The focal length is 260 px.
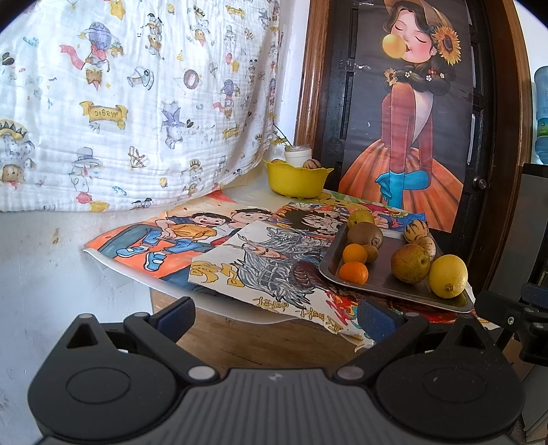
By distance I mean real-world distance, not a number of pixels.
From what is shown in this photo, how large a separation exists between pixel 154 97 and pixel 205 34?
16.9 cm

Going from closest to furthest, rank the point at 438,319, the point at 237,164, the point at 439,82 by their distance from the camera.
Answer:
the point at 438,319 → the point at 237,164 → the point at 439,82

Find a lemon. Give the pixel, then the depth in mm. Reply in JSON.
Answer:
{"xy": [448, 276], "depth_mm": 248}

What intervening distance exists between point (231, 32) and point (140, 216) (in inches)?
15.79

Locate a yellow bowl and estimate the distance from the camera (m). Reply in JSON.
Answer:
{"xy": [296, 179], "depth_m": 0.695}

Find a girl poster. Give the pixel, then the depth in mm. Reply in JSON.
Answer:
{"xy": [411, 120], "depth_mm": 901}

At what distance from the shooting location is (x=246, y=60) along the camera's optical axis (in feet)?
1.494

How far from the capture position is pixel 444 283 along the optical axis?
249mm

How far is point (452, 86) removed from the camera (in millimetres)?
789

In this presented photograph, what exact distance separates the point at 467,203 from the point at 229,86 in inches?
43.93

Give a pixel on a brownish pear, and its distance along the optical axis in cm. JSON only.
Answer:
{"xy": [410, 264], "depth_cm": 28.0}

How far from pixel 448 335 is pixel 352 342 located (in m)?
0.134

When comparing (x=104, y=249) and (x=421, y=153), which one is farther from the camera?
(x=421, y=153)

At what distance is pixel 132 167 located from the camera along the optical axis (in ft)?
0.932

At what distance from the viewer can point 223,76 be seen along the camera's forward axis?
1.331 ft

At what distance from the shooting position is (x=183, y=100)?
0.333 metres

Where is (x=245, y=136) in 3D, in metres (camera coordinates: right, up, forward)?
(-0.078, 0.258, 0.608)

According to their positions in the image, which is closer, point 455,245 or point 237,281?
point 237,281

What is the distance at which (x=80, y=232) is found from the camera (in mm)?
256

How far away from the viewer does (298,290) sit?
23.6cm

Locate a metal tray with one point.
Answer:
[380, 284]

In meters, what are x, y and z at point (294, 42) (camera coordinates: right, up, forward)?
(0.069, 0.730, 0.745)

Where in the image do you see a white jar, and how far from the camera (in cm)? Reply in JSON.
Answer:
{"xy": [298, 154], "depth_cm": 70.0}
